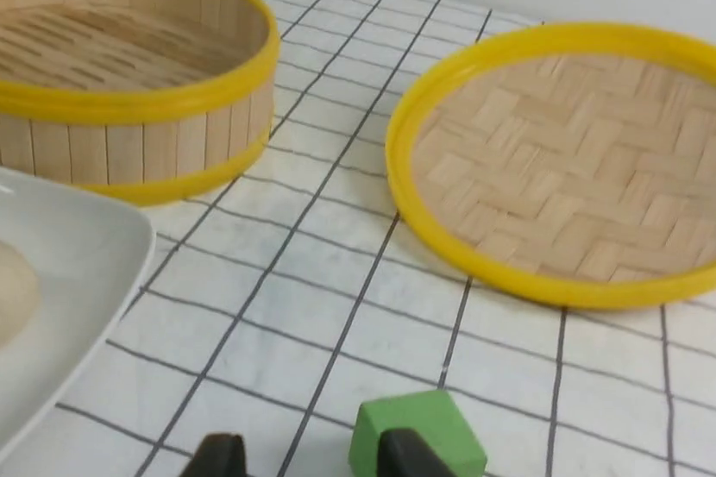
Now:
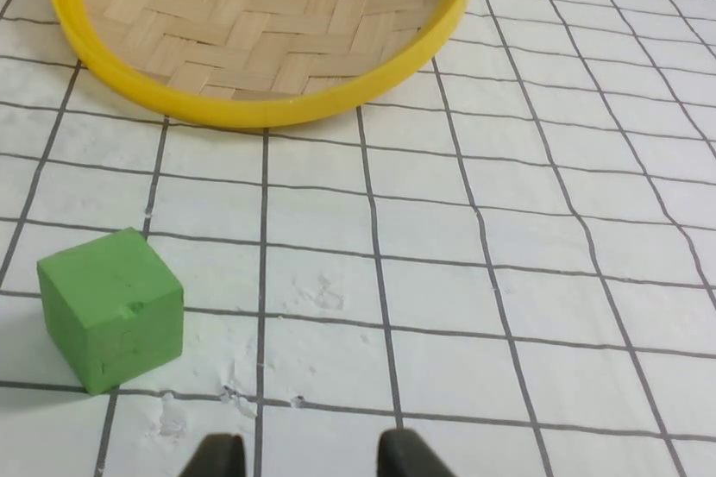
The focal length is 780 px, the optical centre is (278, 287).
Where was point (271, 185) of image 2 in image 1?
[565, 364]
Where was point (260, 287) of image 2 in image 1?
[546, 465]
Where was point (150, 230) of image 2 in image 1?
[445, 384]
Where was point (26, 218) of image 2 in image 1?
[340, 350]
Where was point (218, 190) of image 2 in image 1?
[513, 358]
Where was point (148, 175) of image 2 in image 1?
[448, 330]
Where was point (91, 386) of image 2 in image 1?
out of view
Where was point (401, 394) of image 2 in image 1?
out of view
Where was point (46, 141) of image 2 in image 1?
[363, 283]
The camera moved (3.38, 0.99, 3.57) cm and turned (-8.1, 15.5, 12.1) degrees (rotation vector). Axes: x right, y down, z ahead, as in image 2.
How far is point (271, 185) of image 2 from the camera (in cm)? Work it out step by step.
Same point in image 1: (565, 364)
Lens distortion: small
Without the rotation = (565, 364) rotated by (8.1, -15.5, -12.1) degrees = (341, 216)
Shift in x = 341 - 271 = 70 px
Pixels from centre = 341 - 278 = 63 px
Depth = (focal length × move right - pixels from centre × move ahead) / shift = (780 × 3.38 - 63 × 3.57) / 70 = (2636.4 - 224.91) / 70 = 2411.49 / 70 = 34.4 cm
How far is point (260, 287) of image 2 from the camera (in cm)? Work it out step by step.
Same point in image 1: (546, 465)
Lens distortion: small
Without the rotation = (546, 465) rotated by (8.1, -15.5, -12.1) degrees = (341, 311)
Shift in x = 341 - 260 = 81 px
Pixels from centre = 341 - 278 = 63 px
Depth = (focal length × move right - pixels from centre × move ahead) / shift = (780 × 3.38 - 63 × 3.57) / 81 = (2636.4 - 224.91) / 81 = 2411.49 / 81 = 29.8 cm
